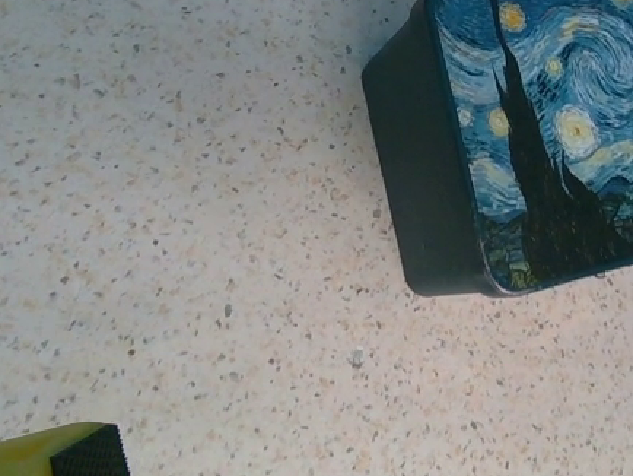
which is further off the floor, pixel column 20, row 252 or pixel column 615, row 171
pixel column 615, row 171

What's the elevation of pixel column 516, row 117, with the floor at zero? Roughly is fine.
8 cm

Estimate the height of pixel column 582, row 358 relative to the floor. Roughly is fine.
0 cm

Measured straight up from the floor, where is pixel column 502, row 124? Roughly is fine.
7 cm

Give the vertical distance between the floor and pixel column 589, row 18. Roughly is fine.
8 cm

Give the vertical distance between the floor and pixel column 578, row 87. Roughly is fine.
8 cm

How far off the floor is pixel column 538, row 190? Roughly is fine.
7 cm

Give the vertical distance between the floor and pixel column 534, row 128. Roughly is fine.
8 cm

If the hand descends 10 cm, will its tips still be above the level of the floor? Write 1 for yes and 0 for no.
1

